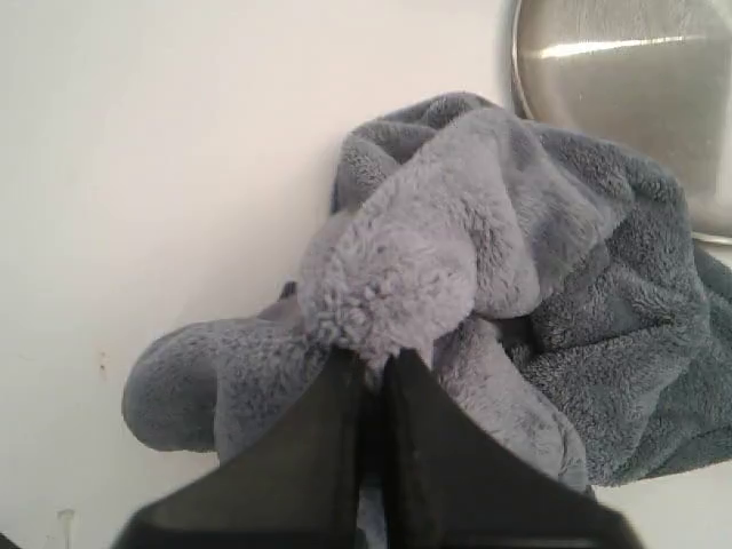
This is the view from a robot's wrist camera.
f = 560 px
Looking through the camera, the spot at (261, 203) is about 406 mm away.
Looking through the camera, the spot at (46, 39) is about 489 mm away.
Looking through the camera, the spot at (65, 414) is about 415 mm away.
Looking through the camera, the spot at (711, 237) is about 320 mm away.
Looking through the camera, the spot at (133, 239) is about 428 mm away.
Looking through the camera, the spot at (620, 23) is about 360 mm away.
